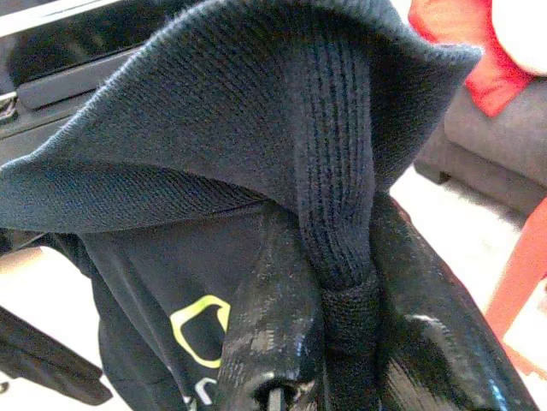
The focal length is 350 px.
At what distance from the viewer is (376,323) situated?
63 millimetres

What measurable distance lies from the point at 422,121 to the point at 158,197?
0.067 m

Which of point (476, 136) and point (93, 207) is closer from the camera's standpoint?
point (93, 207)

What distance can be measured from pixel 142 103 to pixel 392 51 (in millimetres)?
45

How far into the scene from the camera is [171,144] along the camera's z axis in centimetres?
7.1

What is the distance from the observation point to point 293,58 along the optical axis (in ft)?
0.180

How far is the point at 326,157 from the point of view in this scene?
5.7cm

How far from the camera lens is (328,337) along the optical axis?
65 mm

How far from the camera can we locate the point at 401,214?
0.239 feet

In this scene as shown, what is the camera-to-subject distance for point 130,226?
102mm

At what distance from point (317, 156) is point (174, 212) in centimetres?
5.2

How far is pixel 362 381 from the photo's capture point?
0.068 metres

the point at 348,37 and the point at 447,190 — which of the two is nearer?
the point at 348,37

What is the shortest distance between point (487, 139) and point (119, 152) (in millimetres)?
941

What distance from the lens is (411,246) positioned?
64mm

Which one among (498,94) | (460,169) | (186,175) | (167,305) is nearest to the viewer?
(186,175)

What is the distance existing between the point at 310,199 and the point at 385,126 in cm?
2.4

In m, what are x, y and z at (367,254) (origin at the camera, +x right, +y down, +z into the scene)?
(0.017, 0.009, 0.063)

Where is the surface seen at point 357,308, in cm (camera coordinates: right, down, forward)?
(1.5, 1.9, 6.2)

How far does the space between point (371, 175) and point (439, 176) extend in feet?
3.659

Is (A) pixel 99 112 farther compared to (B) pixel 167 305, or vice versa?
(B) pixel 167 305

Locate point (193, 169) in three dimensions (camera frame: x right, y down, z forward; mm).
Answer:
(-19, -8, 79)

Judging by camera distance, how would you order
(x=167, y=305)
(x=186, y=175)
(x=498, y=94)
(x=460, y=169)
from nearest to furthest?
(x=186, y=175), (x=167, y=305), (x=498, y=94), (x=460, y=169)
